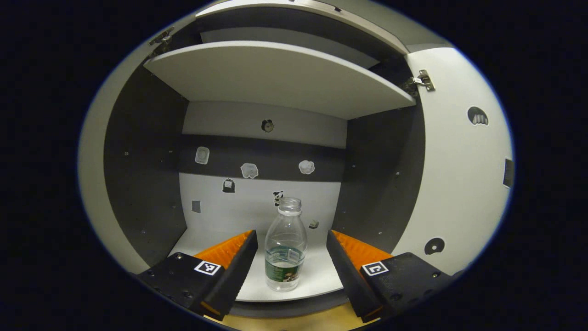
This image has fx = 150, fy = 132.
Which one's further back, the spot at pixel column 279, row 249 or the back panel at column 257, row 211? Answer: the back panel at column 257, row 211
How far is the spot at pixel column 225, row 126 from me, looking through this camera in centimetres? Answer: approximately 32.0 cm
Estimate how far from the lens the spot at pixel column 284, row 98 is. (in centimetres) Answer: approximately 29.7 cm
